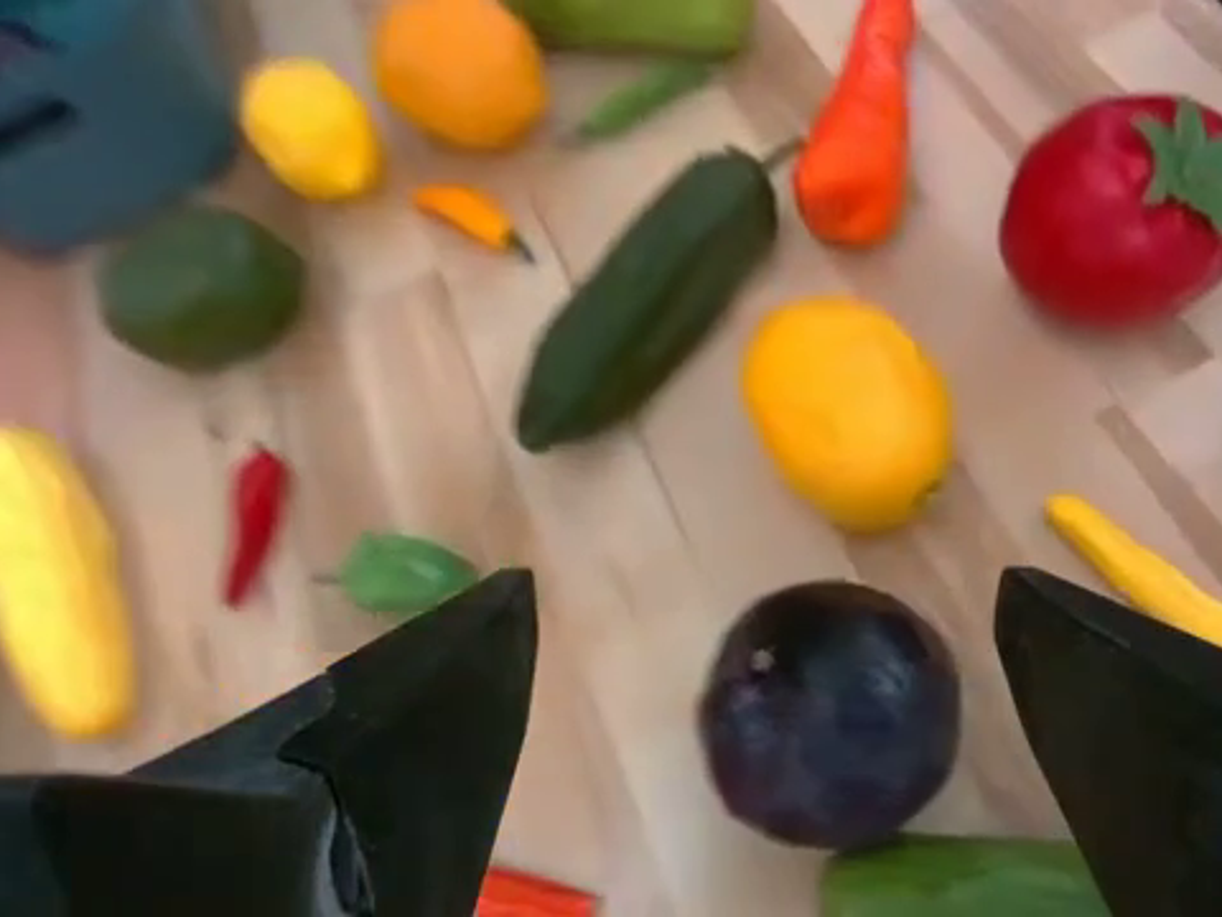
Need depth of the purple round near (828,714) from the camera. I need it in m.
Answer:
Around 0.172 m.
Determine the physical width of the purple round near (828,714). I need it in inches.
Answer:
Around 2.3 in.
